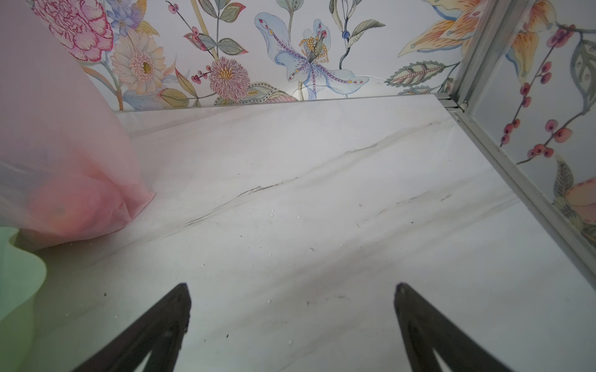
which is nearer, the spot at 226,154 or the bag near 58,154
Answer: In the comparison between the spot at 226,154 and the bag near 58,154, the closer to the camera is the bag near 58,154.
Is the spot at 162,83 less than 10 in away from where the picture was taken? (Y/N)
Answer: N
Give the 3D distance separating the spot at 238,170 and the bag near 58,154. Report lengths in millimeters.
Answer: Measured point to point, the spot at 238,170 and the bag near 58,154 are 175 mm apart.
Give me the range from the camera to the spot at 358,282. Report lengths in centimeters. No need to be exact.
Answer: The spot at 358,282 is at a depth of 18 cm.
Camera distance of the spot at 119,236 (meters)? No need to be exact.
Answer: The estimated depth of the spot at 119,236 from the camera is 0.24 m.
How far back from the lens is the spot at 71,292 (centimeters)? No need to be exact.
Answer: The z-distance from the camera to the spot at 71,292 is 20 cm.
